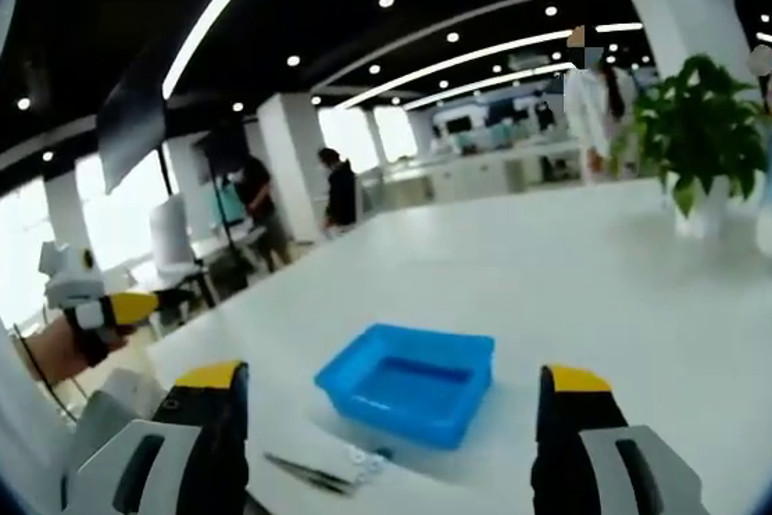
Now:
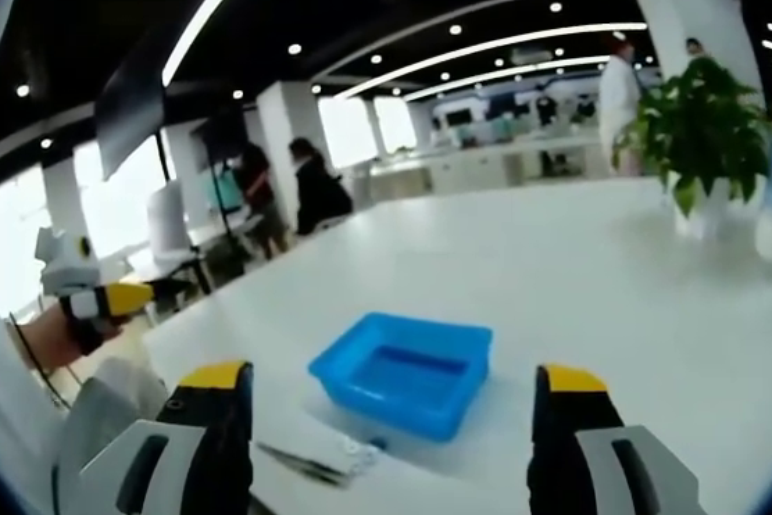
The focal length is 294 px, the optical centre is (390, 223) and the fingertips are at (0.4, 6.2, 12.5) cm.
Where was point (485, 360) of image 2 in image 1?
[488, 368]
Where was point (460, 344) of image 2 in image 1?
[463, 354]
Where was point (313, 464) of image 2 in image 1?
[320, 473]
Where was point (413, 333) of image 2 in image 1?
[417, 344]
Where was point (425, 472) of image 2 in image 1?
[431, 480]
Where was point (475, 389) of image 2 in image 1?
[479, 397]
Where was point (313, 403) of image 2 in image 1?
[319, 414]
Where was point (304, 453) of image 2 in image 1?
[311, 463]
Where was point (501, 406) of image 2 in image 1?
[505, 413]
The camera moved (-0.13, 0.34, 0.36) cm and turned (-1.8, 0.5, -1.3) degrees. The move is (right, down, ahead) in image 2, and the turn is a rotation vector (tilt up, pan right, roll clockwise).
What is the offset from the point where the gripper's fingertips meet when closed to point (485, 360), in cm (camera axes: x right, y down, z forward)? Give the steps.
Match in image 1: (488, 368)
Lens distortion: too large to triangulate
Depth ~ 24.9 cm
Right of the camera ~ 9.0 cm
Down from the camera ~ 13.0 cm
Offset = (right, down, depth) - fingertips = (9.0, 13.0, 24.9) - (0.4, 6.2, 12.5) = (8.6, 6.8, 12.4) cm
Would the fingertips close on that exact spot? no
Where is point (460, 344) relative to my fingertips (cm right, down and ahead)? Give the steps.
Match in image 1: (463, 354)
Lens distortion: small
With the camera's turn undone = (463, 354) rotated by (1.8, -0.5, 1.3) degrees = (456, 344)
Parallax in x = 456 - 460 = -4 px, too small to triangulate
Depth ~ 30.0 cm
Right of the camera ~ 7.7 cm
Down from the camera ~ 13.4 cm
Offset = (right, down, depth) - fingertips = (7.7, 13.4, 30.0) - (0.4, 6.2, 12.5) = (7.3, 7.2, 17.5) cm
Would the fingertips close on that exact spot? no
